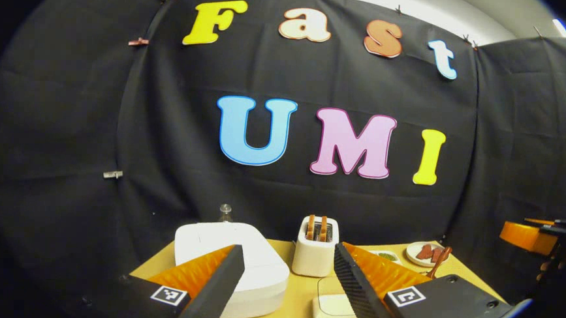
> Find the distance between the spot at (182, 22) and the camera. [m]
0.777 metres
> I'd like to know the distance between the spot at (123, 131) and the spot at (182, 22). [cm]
70.2 centimetres
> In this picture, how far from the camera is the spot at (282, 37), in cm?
79.7 centimetres
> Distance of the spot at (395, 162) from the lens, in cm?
79.3 centimetres
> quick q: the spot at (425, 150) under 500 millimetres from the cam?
Nope
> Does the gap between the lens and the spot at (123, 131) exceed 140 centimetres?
Nope
